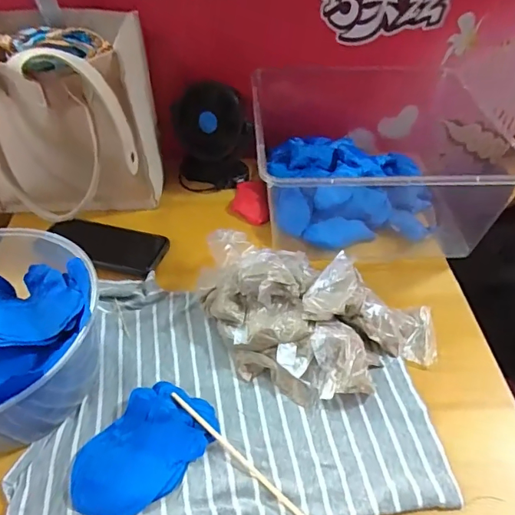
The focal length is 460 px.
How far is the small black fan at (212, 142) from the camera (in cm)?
67.4
